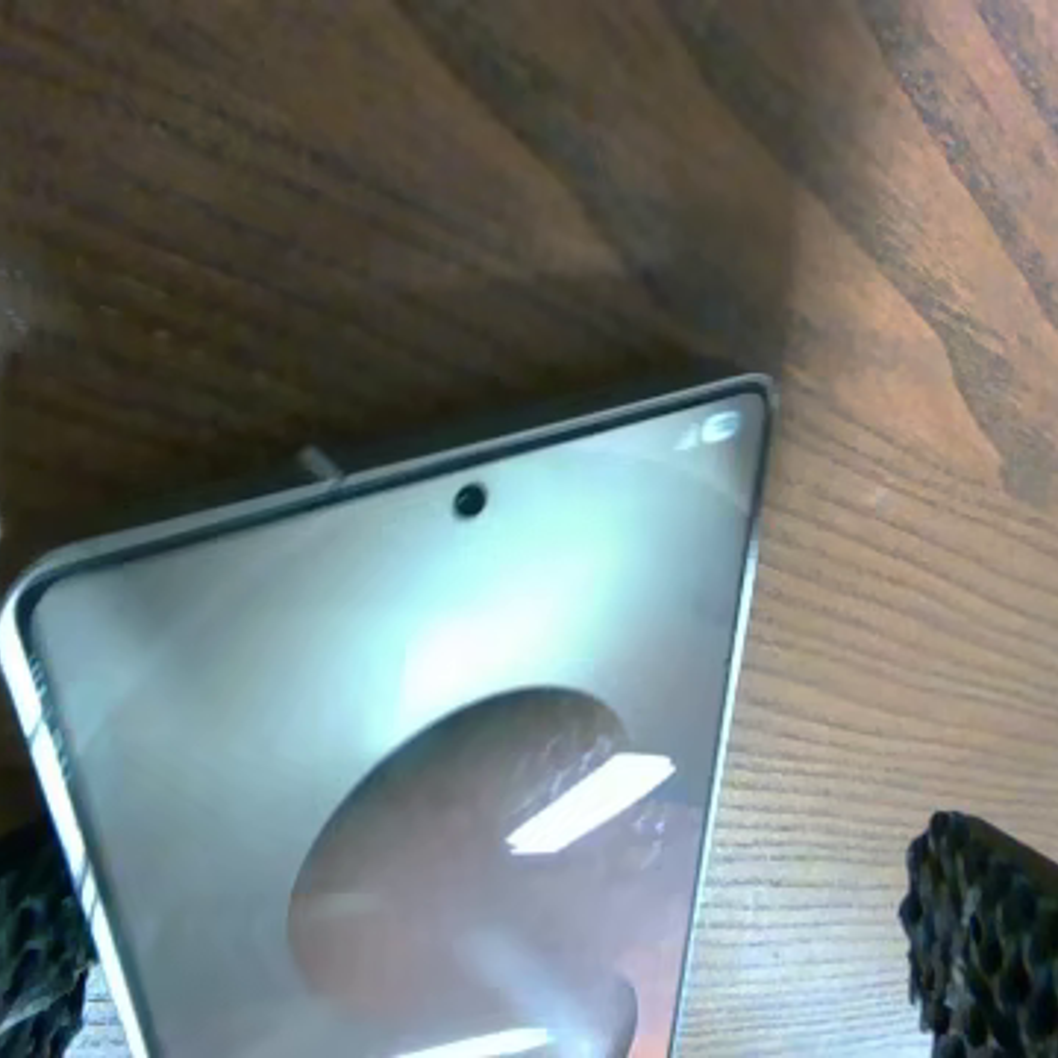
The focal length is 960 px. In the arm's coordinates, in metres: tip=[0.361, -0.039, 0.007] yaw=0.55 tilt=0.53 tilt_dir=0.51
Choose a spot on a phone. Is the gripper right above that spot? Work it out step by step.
Phone: at (371, 677)
Going straight down, the gripper lands at: (454, 807)
Gap right in the picture ≈ -0.008 m
Gap up in the picture ≈ 0.020 m
Picture right, in the arm's axes = (cos(yaw), sin(yaw)) = (cos(0.55), sin(0.55)) = (0.853, 0.523)
Picture up, in the arm's axes = (-sin(yaw), cos(yaw)) = (-0.523, 0.853)
Move = gap right * picture right + gap up * picture up = -0.008 * (0.853, 0.523) + 0.020 * (-0.523, 0.853) = (-0.017, 0.013) m
Goal = tip + move = (0.361, -0.039) + (-0.017, 0.013) = (0.344, -0.026) m
Distance to move = sqrt((-0.017)^2 + 0.013^2) = 0.021 m
Lined up (within 0.02 m)? 0.021 >= 0.02, so no
